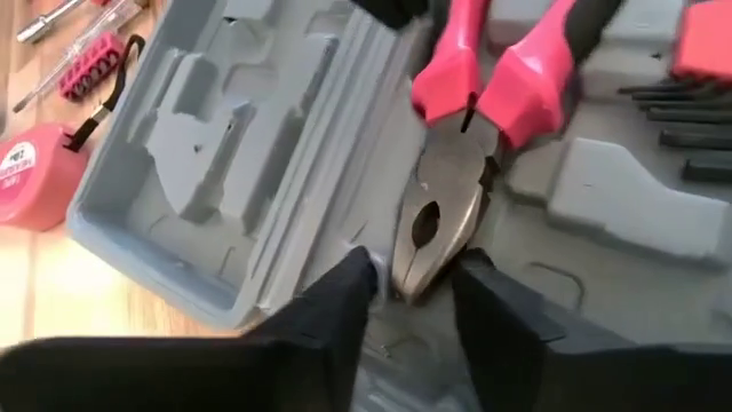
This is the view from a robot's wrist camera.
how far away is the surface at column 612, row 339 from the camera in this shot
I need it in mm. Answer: 60 millimetres
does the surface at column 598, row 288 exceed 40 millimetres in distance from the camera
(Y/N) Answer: Y
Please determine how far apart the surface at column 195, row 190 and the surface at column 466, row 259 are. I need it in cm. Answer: 10.7 centimetres
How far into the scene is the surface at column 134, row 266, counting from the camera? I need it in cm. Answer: 14.0 centimetres
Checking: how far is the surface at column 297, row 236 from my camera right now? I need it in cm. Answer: 11.5 centimetres
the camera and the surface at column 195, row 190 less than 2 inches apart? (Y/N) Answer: N
